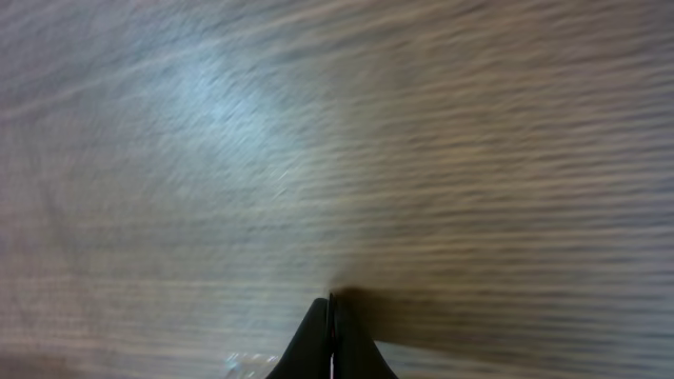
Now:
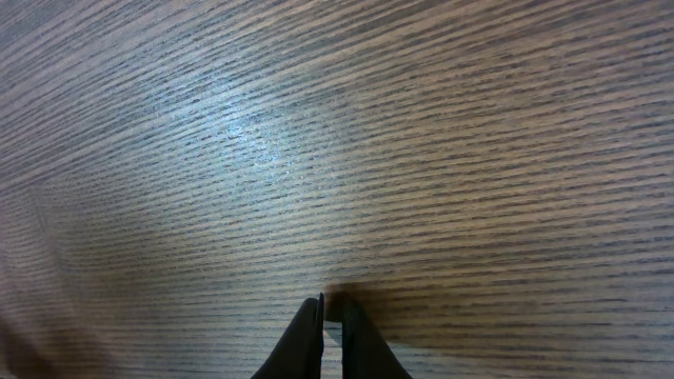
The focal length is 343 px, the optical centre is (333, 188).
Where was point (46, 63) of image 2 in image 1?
out of view
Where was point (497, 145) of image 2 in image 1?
[567, 103]
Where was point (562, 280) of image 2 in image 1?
[618, 253]
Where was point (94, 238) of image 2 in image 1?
[95, 183]
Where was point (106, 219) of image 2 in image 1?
[111, 163]
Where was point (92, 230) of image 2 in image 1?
[93, 174]
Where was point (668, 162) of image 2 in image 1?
out of view
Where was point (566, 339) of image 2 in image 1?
[612, 315]
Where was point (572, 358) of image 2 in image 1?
[616, 335]
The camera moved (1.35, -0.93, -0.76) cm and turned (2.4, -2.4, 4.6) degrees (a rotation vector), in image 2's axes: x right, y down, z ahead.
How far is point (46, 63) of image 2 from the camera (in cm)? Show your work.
In image 1: out of view, so can't triangulate
Depth by eye ≈ 12.0 cm
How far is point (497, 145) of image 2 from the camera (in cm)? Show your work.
In image 1: (567, 103)
Lens distortion: small
Corrected for the turn = (567, 103) rotated by (-2.4, 2.4, -4.6) degrees = (579, 96)
Shift in x = 579 - 497 = 82 px
Pixels from centre = 579 - 333 = 246 px
Depth = (focal length × move right - pixels from centre × move ahead) / shift = (343 × 1.35 - 246 × (-0.76)) / 82 = (463.05 - (-186.96)) / 82 = 650.01 / 82 = 7.9 cm
